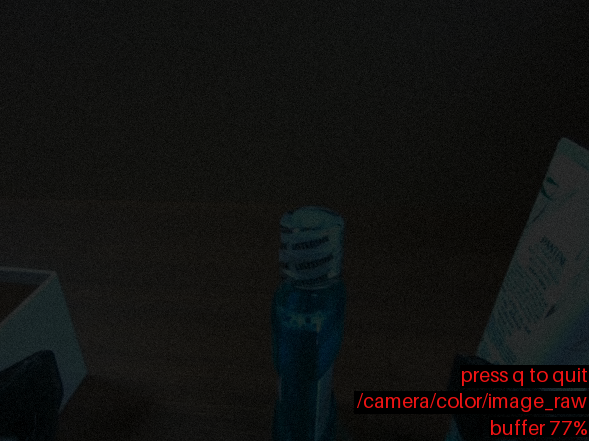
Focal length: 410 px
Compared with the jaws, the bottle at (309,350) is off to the right.
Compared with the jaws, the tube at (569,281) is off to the right.
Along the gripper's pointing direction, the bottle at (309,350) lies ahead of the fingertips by 8.0cm.
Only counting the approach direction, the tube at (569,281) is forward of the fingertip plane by 6.6cm.
